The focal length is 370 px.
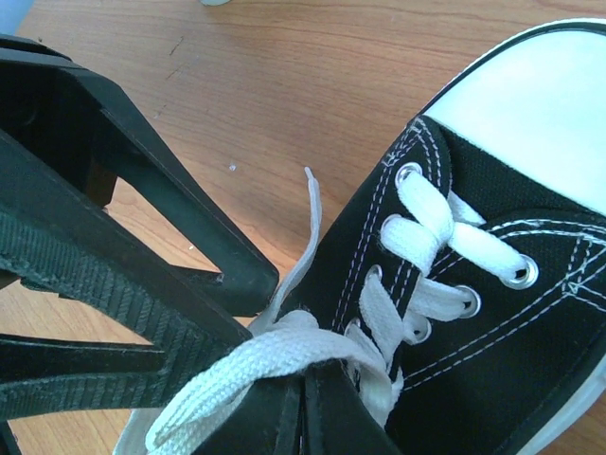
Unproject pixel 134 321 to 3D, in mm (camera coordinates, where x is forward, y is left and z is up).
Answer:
(67, 31, -17)

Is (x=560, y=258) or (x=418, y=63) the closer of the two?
(x=560, y=258)

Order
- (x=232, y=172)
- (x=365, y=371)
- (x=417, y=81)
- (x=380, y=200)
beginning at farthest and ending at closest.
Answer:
(x=232, y=172) > (x=417, y=81) > (x=380, y=200) > (x=365, y=371)

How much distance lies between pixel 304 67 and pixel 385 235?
0.447 ft

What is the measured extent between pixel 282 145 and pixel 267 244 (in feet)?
0.175

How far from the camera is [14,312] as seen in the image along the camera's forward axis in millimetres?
262

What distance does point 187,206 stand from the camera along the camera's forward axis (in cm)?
9.3

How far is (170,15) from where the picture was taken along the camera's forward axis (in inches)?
11.45

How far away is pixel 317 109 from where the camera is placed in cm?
19.1

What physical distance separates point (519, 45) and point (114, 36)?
336mm

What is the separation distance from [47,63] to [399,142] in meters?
0.101

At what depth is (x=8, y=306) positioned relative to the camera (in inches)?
10.55

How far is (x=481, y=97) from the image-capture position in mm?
111

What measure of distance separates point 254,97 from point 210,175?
0.053 m

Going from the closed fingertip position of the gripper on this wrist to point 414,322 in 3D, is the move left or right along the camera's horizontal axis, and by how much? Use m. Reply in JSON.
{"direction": "right", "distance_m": 0.029}

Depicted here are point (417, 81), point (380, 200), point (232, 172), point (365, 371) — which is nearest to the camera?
point (365, 371)

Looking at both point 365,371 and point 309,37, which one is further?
point 309,37

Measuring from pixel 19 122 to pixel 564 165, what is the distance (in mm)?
139

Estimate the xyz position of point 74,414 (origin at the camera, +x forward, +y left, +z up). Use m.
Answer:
(0.204, 0.127, -0.104)

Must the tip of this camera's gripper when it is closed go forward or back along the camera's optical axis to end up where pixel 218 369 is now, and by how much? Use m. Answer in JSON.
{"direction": "back", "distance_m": 0.023}

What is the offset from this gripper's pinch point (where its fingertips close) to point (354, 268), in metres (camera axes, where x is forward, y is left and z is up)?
(0.023, -0.015, 0.020)

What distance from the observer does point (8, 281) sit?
10.8 centimetres

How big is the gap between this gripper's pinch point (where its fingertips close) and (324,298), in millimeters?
31

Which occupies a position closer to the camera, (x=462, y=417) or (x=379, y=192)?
(x=462, y=417)

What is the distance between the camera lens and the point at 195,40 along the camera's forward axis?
26.3 cm

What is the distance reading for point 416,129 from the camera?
0.393ft

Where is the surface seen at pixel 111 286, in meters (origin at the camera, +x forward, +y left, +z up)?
(0.063, 0.033, -0.010)
